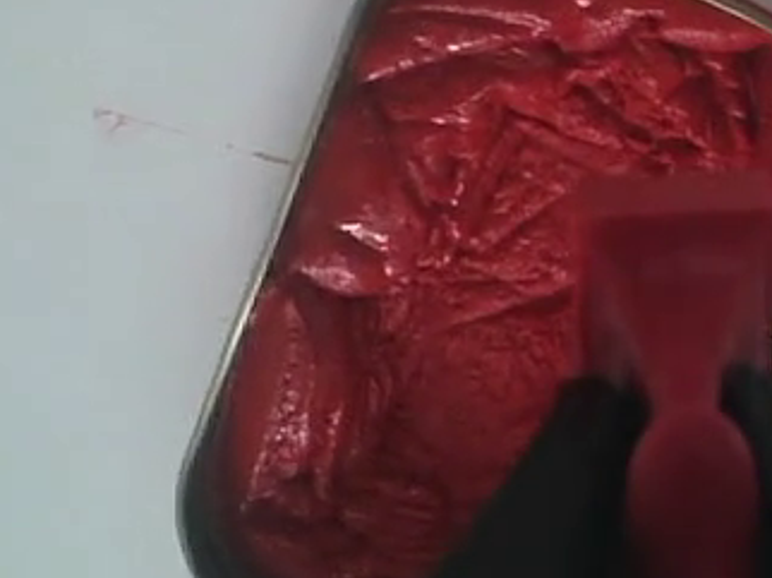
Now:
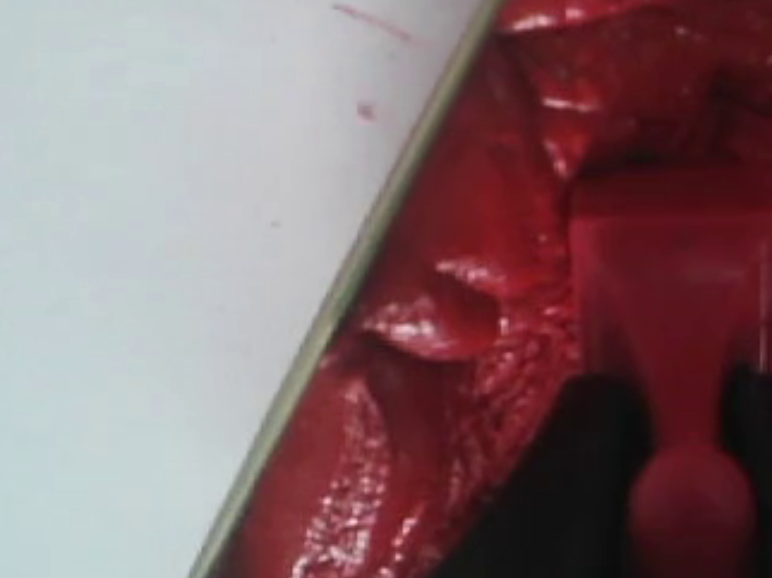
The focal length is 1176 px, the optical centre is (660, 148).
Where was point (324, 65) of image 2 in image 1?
[256, 204]
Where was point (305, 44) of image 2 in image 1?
[241, 189]
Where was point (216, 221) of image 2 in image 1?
[187, 329]
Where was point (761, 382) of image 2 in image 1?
on the gripper
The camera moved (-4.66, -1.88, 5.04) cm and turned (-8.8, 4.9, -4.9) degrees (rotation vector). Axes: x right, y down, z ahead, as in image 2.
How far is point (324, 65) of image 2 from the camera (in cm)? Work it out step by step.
Same point in image 1: (256, 204)
Lens distortion: small
Corrected for the turn = (256, 204) rotated by (8.8, -4.9, 4.9) degrees = (141, -19)
Parallax in x = 141 − 324 = -183 px
Pixels from centre = 141 − 660 = -519 px
Depth = (focal length × move right − pixels from centre × move ahead) / parallax = (1176 × (-4.66) − (-519) × 5.04) / (-183) = (-5480.16 − (-2615.76)) / (-183) = -2864.4 / (-183) = 15.7 cm
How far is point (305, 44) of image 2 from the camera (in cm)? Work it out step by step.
Same point in image 1: (241, 189)
Lens distortion: small
Corrected for the turn = (241, 189) rotated by (8.8, -4.9, 4.9) degrees = (125, -36)
Parallax in x = 125 − 305 = -180 px
Pixels from centre = 125 − 660 = -535 px
Depth = (focal length × move right − pixels from centre × move ahead) / parallax = (1176 × (-4.66) − (-535) × 5.04) / (-180) = (-5480.16 − (-2696.4)) / (-180) = -2783.76 / (-180) = 15.5 cm
